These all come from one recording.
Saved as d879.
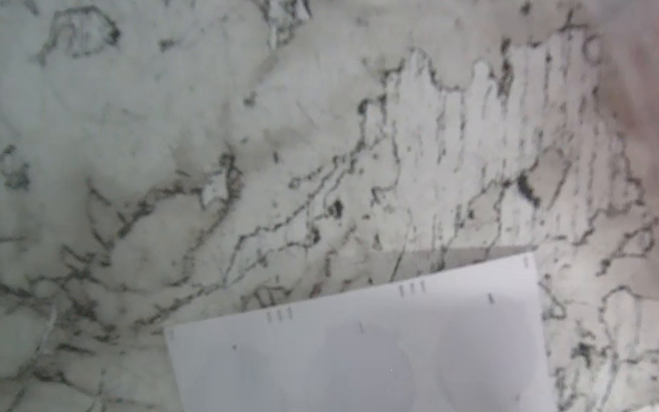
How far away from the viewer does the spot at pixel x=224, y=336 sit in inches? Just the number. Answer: 3.3
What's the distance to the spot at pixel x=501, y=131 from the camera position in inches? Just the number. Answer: 3.2
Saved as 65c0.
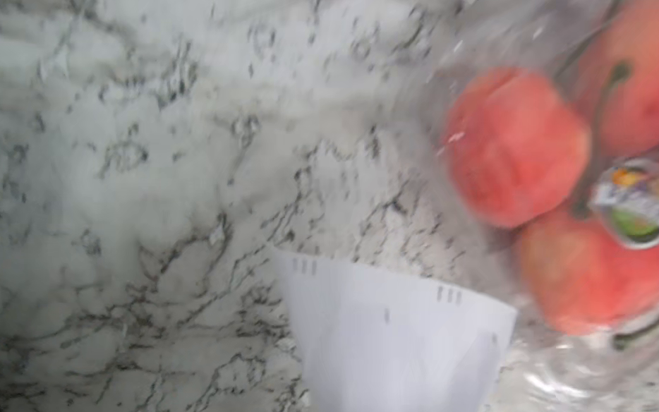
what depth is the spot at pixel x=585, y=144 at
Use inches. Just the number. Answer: 4.8
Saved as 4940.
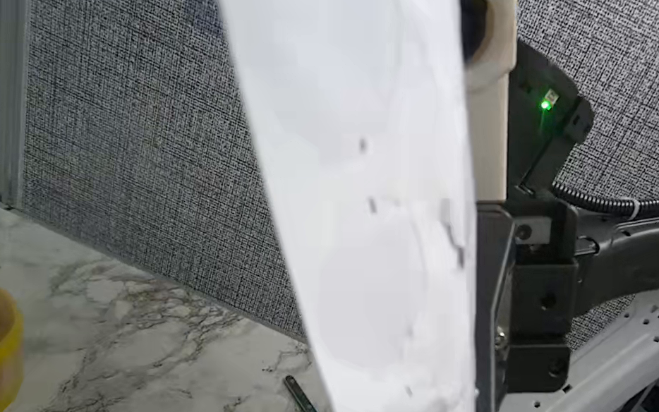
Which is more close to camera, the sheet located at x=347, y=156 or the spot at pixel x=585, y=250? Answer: sheet located at x=347, y=156
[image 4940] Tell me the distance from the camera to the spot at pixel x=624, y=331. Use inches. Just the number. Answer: 14.9
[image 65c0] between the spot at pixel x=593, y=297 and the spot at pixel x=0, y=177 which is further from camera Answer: spot at pixel x=0, y=177
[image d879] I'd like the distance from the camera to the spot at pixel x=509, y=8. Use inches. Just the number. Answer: 3.2
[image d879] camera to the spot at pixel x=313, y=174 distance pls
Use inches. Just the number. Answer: 3.3
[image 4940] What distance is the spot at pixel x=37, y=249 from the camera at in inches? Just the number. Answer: 26.1
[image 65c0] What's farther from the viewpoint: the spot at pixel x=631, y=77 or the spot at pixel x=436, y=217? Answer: spot at pixel x=436, y=217
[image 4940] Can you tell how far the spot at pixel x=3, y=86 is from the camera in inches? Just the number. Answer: 29.3
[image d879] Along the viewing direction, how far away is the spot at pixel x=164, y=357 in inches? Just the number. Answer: 3.4
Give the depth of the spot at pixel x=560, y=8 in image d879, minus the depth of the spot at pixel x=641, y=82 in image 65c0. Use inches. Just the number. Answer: -1.7
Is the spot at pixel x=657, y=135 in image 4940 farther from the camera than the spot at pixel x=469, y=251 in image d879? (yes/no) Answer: Yes.
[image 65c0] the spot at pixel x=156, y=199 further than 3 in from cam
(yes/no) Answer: Yes.
